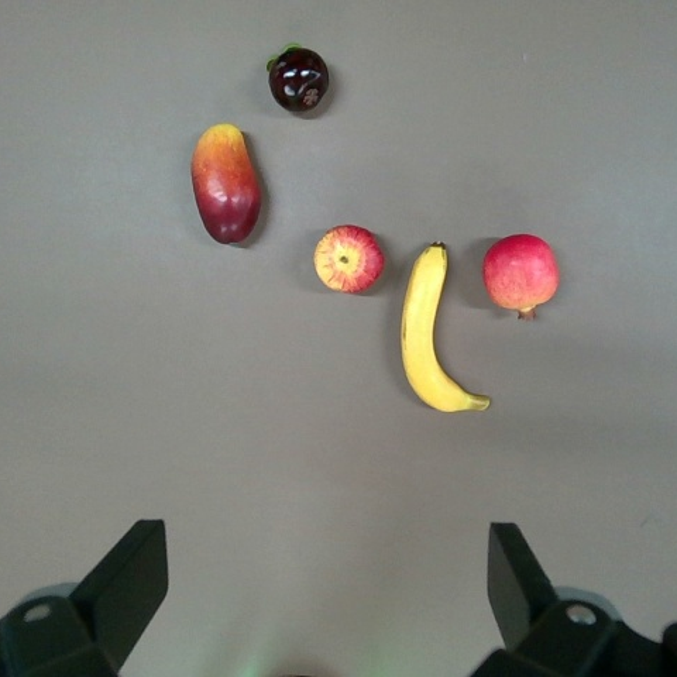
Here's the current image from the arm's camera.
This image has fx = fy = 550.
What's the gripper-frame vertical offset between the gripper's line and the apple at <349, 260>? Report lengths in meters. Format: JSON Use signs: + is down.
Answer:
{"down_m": -0.112}
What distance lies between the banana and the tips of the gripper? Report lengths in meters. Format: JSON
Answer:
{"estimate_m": 0.440}
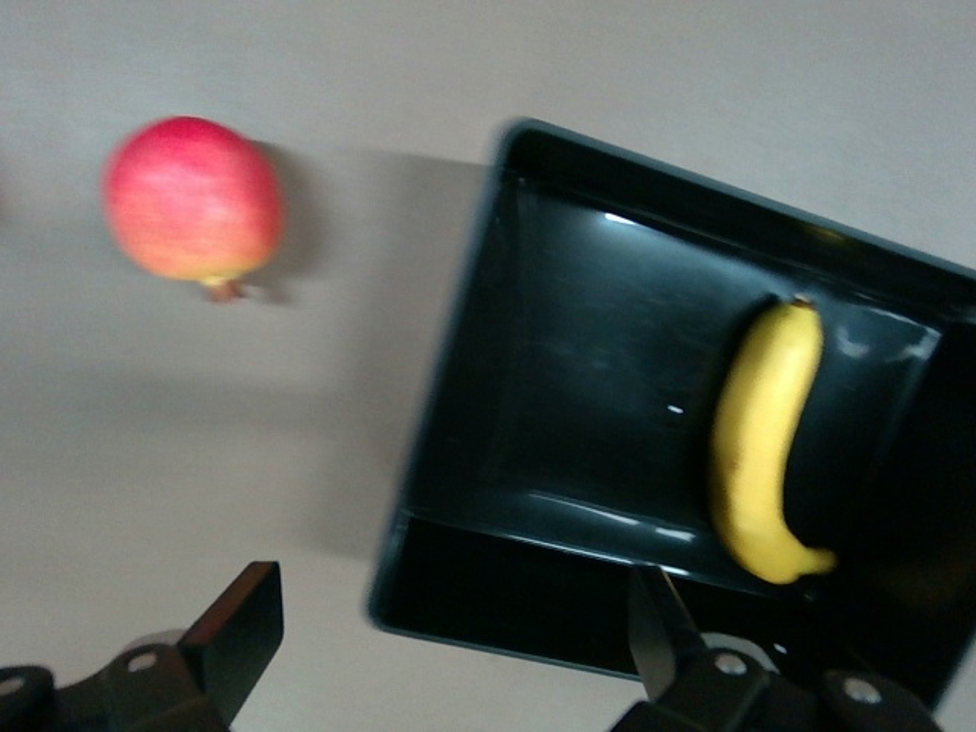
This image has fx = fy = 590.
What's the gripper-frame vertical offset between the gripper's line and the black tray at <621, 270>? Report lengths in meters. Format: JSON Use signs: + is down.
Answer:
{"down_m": -0.106}
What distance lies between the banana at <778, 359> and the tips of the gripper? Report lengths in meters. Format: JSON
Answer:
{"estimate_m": 0.252}
